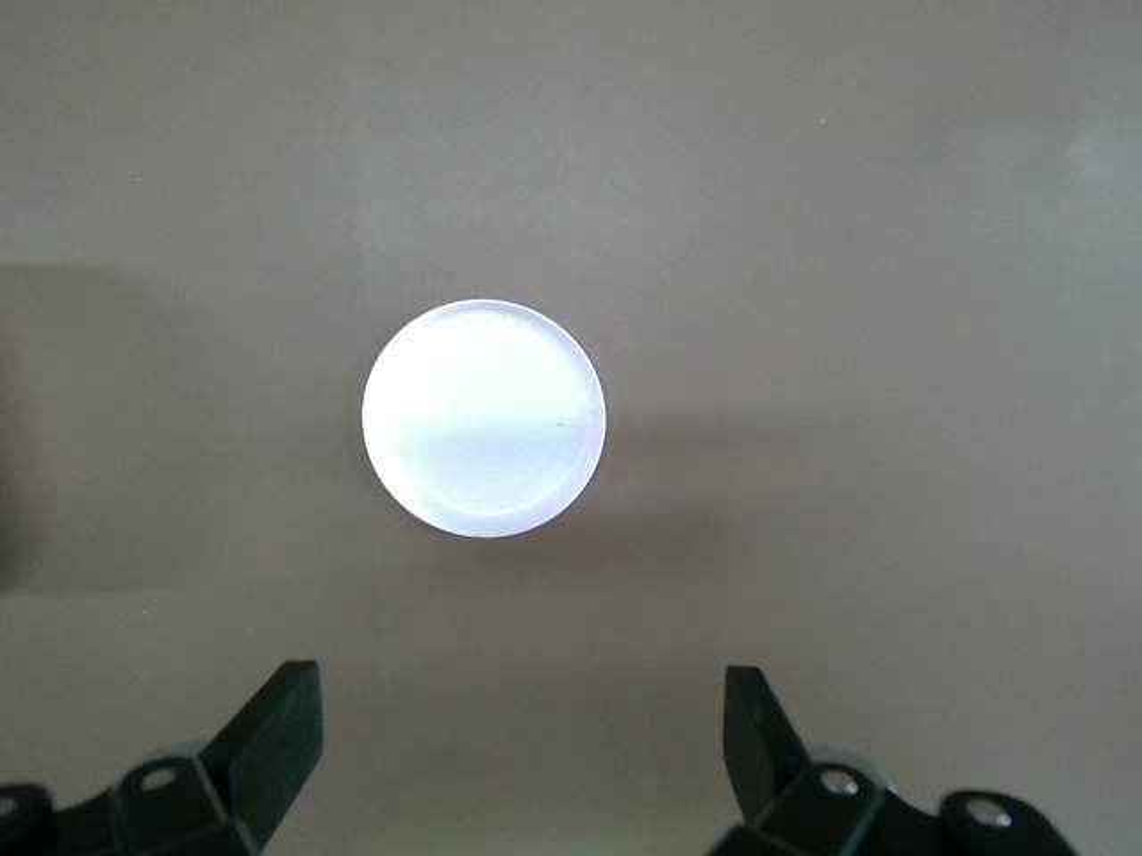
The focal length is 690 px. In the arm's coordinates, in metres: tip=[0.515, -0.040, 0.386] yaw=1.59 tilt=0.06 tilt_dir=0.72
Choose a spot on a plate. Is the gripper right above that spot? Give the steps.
Plate: at (482, 409)
Where the gripper would land: (538, 429)
Gap right in the image ≈ -0.044 m
Gap up in the image ≈ 0.017 m
Image right, in the arm's axes = (cos(yaw), sin(yaw)) = (cos(1.59), sin(1.59)) = (-0.019, 1.000)
Image up, in the arm's axes = (-sin(yaw), cos(yaw)) = (-1.000, -0.019)
Move = gap right * image right + gap up * image up = -0.044 * (-0.019, 1.000) + 0.017 * (-1.000, -0.019) = (-0.016, -0.044) m
Goal = tip + move = (0.515, -0.040) + (-0.016, -0.044) = (0.499, -0.084) m
Distance to move = sqrt((-0.016)^2 + (-0.044)^2) = 0.047 m
Lined up (within 0.02 m)? 0.047 >= 0.02, so no
